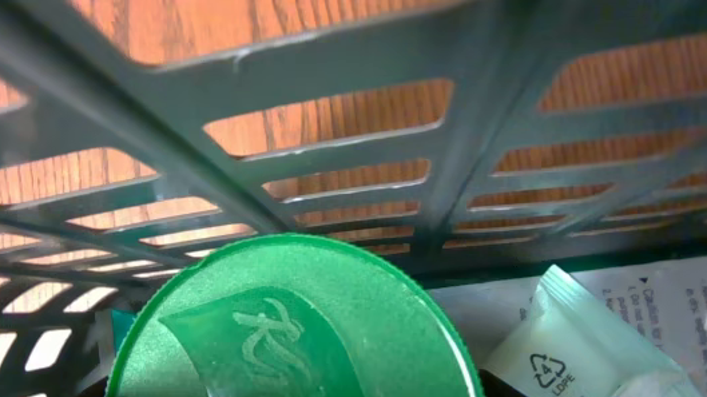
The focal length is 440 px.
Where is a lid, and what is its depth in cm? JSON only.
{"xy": [293, 376], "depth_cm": 7.5}
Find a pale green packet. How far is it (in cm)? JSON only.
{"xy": [572, 358], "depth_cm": 12.5}
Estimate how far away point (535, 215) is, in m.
0.107
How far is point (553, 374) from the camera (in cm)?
12.5
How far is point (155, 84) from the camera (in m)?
0.044
